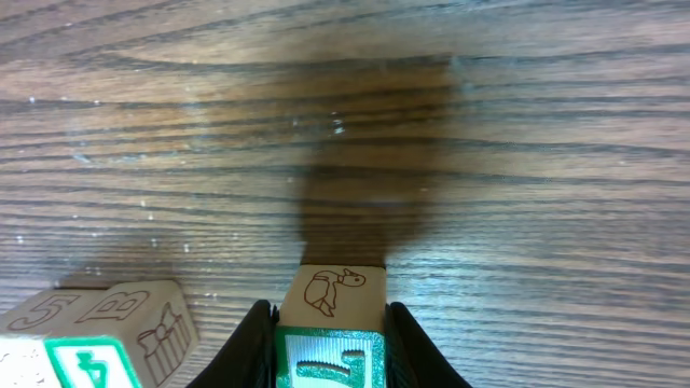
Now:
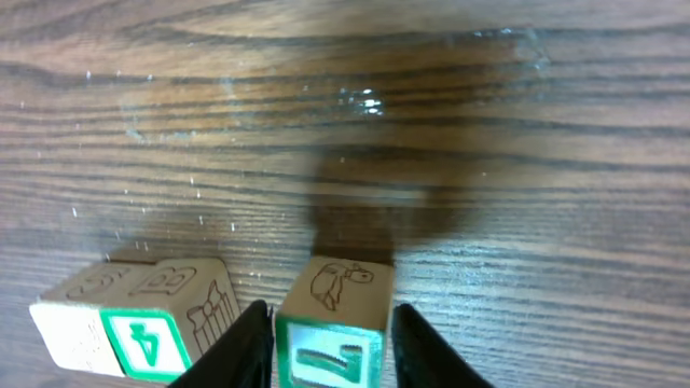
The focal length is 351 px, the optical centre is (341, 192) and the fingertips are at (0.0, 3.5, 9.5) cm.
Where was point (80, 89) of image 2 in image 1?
[23, 115]
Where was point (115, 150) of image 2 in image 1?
[62, 175]
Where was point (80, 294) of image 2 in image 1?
[24, 326]
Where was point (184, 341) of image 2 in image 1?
[135, 367]
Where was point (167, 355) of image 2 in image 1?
[117, 382]
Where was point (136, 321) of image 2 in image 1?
[83, 350]
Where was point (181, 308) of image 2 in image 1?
[131, 334]
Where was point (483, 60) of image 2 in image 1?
[414, 85]
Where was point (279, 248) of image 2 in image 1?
[233, 267]
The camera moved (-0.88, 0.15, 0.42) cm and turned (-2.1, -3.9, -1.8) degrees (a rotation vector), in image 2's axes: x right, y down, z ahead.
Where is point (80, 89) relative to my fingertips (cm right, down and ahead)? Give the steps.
Match in image 1: (23, 115)
Lens distortion: small
With the camera's turn undone = (23, 115) rotated by (2.1, 3.9, 1.8) degrees = (64, 97)
Disparity in x = 64 - 80 = -16 px
Pixels from centre = 64 - 341 = -277 px
Depth = (focal length × move right - pixels from centre × move ahead) / disparity = (351 × (-0.88) - (-277) × 0.42) / (-16) = (-308.88 - (-116.34)) / (-16) = -192.54 / (-16) = 12.0 cm
Right of the camera = (x - centre x) × depth / focal length = (80 - 341) × 12.0 / 351 = -8.9 cm
Down from the camera = (y - centre y) × depth / focal length = (89 - 192) × 12.0 / 351 = -3.5 cm
Offset = (right, down, depth) - fingertips = (-8.9, -3.5, 12.0) - (0.0, 3.5, 9.5) = (-8.9, -7.0, 2.5) cm
If I closed now, would that point be between the fingertips? no
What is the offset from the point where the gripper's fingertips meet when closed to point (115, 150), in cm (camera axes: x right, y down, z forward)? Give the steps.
Match in image 1: (62, 175)
Lens distortion: small, but the parallax is too slight for a reliable depth
Depth by eye ≈ 12.5 cm
Right of the camera = (x - centre x) × depth / focal length = (115 - 341) × 12.5 / 351 = -8.0 cm
Down from the camera = (y - centre y) × depth / focal length = (150 - 192) × 12.5 / 351 = -1.5 cm
Offset = (right, down, depth) - fingertips = (-8.0, -1.5, 12.5) - (0.0, 3.5, 9.5) = (-8.0, -5.0, 3.0) cm
If I closed now, would that point be between the fingertips? no
